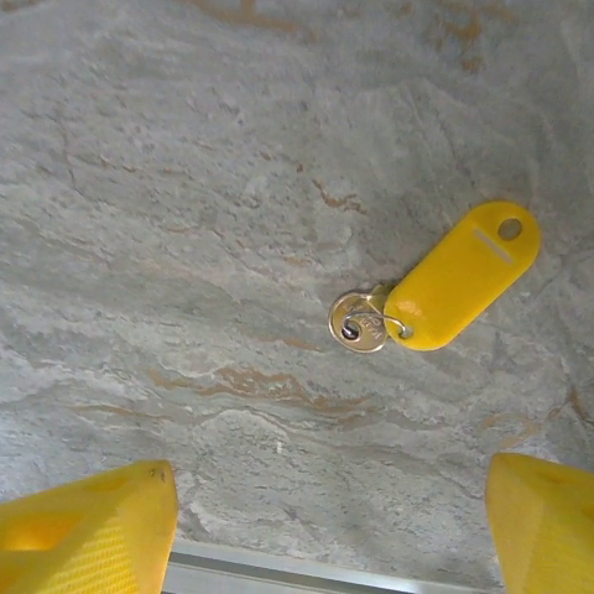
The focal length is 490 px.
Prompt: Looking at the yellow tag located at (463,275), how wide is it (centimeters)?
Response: 2.2 cm.

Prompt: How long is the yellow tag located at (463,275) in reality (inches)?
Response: 1.9 in.

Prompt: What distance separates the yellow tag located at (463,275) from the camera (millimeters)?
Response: 128 mm.

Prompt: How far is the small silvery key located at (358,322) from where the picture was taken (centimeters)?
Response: 14.1 cm.

